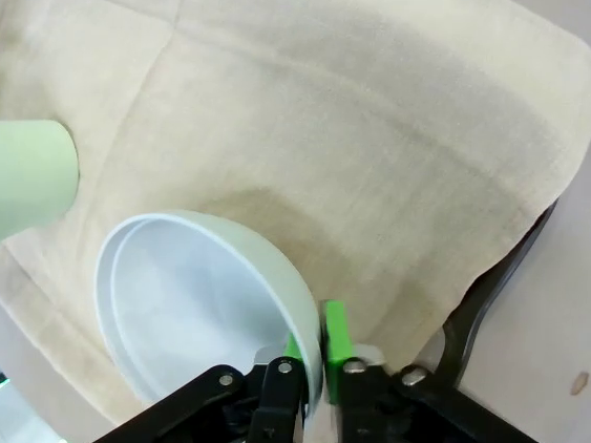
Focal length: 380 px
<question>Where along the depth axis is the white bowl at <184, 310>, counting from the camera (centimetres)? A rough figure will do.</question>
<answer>17 cm</answer>
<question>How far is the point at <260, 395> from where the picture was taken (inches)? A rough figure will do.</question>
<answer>4 in</answer>
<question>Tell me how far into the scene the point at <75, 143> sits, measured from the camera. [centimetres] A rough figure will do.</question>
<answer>22 cm</answer>
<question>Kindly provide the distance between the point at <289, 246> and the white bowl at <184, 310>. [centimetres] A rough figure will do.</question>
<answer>6 cm</answer>
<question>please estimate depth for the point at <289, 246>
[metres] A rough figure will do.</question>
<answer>0.18 m</answer>
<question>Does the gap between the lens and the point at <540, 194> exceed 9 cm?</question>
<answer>yes</answer>
